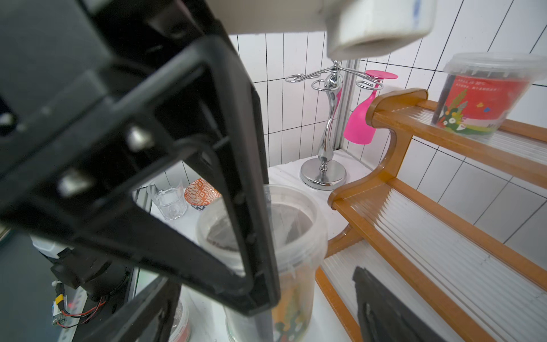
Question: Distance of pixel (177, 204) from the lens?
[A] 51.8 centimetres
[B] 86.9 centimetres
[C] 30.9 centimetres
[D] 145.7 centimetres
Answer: A

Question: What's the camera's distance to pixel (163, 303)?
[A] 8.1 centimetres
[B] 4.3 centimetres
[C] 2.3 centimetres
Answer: A

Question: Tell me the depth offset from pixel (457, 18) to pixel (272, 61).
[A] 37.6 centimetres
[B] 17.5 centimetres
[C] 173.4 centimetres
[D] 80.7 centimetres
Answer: B

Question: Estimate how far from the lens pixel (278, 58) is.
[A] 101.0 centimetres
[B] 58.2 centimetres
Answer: B

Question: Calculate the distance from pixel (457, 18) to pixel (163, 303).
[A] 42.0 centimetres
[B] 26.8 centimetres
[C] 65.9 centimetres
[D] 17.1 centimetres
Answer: C

